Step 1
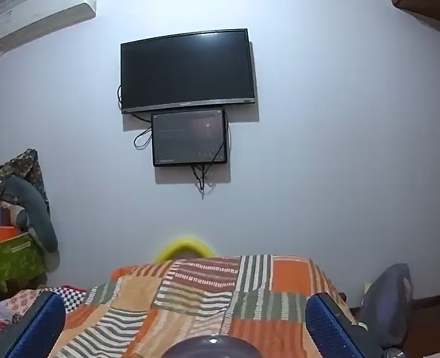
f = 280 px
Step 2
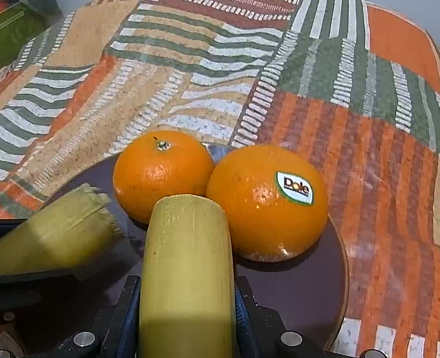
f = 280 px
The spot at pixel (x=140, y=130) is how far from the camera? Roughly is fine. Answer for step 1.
1.6 m
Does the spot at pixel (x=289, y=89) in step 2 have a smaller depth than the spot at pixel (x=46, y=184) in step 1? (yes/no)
Yes
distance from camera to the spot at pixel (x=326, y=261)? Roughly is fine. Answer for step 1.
1.5 m
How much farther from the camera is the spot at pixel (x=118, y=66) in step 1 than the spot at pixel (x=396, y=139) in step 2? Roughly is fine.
1.3 m
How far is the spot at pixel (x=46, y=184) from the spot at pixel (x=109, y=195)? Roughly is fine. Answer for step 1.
0.5 m
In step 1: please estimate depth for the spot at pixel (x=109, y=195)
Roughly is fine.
1.6 m
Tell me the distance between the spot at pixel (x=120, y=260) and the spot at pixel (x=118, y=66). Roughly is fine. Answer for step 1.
1.2 m
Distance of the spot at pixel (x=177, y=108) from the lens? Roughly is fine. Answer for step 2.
0.3 m
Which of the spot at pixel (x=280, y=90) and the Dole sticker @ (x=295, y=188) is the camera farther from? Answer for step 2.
The spot at pixel (x=280, y=90)
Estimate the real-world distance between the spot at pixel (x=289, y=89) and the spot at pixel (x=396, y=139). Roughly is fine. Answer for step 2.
0.1 m
